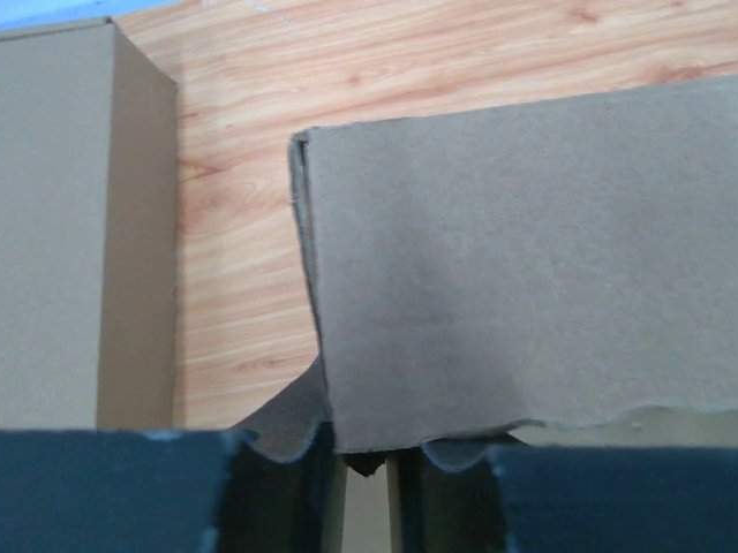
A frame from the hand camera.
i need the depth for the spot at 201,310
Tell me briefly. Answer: The depth of the spot at 201,310 is 11 inches.
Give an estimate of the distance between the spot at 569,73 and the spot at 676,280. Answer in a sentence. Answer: The 3D distance between the spot at 569,73 and the spot at 676,280 comes to 10 inches.
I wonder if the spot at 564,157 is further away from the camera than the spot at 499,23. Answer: No.
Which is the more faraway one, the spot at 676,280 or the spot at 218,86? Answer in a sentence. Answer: For the spot at 676,280 versus the spot at 218,86, the deeper object is the spot at 218,86.
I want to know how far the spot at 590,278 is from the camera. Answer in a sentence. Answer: The z-distance from the camera to the spot at 590,278 is 3 inches.
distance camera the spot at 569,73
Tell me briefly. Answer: The spot at 569,73 is at a depth of 12 inches.
